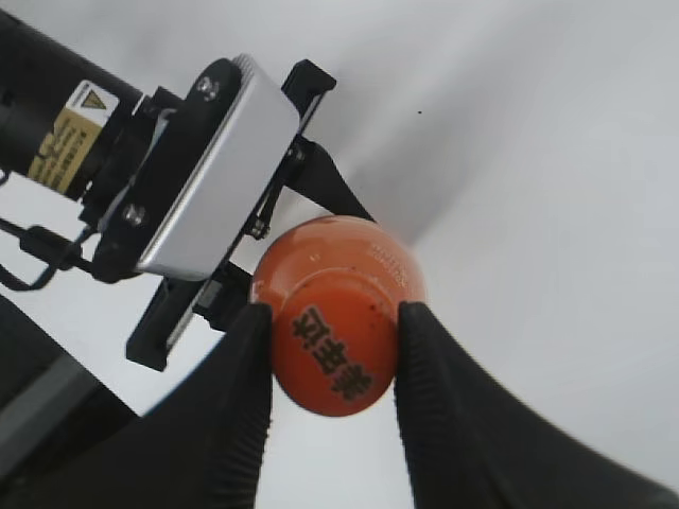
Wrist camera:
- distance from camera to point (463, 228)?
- About 0.355 m.
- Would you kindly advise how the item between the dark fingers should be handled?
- Please hold it with a steady, gentle grip so that it doesn't slip or get squeezed too hard.
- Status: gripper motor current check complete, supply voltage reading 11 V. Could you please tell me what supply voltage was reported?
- 11 V
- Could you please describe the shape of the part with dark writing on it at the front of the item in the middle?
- It looks round, with a smooth outline.
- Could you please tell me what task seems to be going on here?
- Gripping an object
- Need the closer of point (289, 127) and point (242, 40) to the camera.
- Point (289, 127), by the look of it.
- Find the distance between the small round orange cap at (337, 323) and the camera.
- 0.116 m.
